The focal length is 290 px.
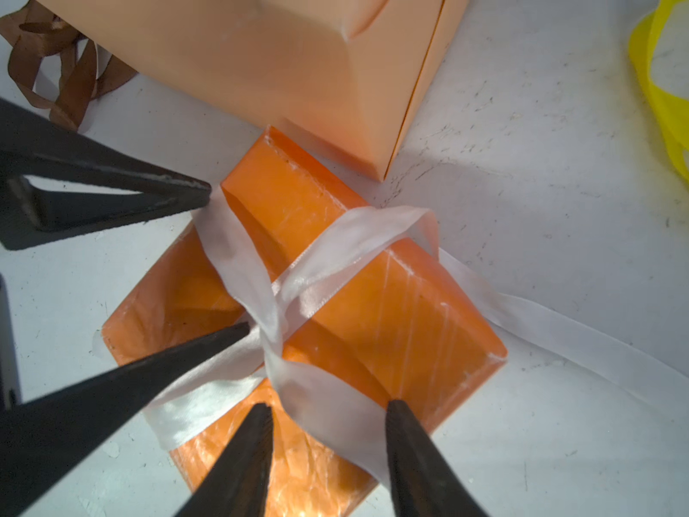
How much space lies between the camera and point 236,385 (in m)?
0.115

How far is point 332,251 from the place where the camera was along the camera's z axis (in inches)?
4.41

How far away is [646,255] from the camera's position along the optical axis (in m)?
0.167

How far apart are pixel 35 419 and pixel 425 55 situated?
0.183 metres

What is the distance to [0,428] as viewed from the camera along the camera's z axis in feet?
0.188

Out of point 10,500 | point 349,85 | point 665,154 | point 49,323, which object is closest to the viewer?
point 10,500

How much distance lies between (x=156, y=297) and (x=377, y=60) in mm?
130

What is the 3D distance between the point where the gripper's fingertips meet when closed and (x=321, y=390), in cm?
0.9

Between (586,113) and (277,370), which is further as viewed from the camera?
(586,113)

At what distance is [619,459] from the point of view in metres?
0.162

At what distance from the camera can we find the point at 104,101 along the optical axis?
0.252m

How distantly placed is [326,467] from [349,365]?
35 mm

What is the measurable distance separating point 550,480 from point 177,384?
0.649ft

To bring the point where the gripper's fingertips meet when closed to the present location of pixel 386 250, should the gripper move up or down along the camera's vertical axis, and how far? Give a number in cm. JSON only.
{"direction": "up", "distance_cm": 5.2}

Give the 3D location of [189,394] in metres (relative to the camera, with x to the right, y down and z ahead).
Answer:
(-0.064, 0.052, 0.115)

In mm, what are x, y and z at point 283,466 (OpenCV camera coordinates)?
(-24, 74, 111)

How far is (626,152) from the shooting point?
17.3cm

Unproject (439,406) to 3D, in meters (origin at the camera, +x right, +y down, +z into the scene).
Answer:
(0.032, 0.047, 0.103)

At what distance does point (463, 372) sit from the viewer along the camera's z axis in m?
0.102

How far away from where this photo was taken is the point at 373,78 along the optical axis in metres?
0.098

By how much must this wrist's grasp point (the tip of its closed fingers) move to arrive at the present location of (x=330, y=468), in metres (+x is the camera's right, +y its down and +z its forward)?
(0.001, 0.023, 0.011)

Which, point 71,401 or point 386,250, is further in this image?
point 386,250

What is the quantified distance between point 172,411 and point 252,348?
4.2 cm

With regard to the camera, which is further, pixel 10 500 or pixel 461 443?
pixel 461 443

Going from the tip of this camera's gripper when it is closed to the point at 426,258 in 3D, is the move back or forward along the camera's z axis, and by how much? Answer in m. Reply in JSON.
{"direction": "forward", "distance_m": 0.020}

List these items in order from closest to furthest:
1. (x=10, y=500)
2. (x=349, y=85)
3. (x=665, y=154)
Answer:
1. (x=10, y=500)
2. (x=349, y=85)
3. (x=665, y=154)

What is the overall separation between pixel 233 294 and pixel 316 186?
0.173 feet
